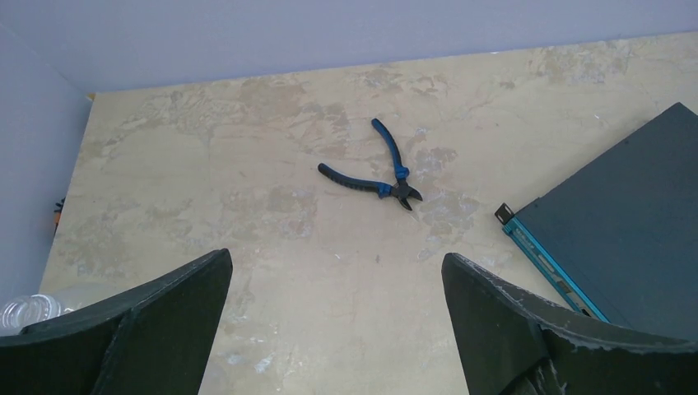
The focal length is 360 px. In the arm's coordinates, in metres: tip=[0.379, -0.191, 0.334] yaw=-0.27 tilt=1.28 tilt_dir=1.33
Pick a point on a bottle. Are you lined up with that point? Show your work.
Bottle: at (32, 309)
Spot straight below the gripper: (369, 328)
Offset right in the image ≈ -0.252 m
Offset up in the image ≈ -0.003 m
Image right, in the arm's axes = (cos(yaw), sin(yaw)) = (cos(-0.27), sin(-0.27)) = (0.964, -0.267)
Image up, in the arm's axes = (-sin(yaw), cos(yaw)) = (0.267, 0.964)
Move = offset right × image right + offset up × image up = -0.252 × (0.964, -0.267) + (-0.003) × (0.267, 0.964) = (-0.244, 0.064) m
New position = tip + move = (0.379, -0.191) + (-0.244, 0.064) = (0.135, -0.127) m
Distance to move = √((-0.244)² + 0.064²) = 0.252 m
Lined up (within 0.02 m)? 0.252 ≥ 0.02, so no
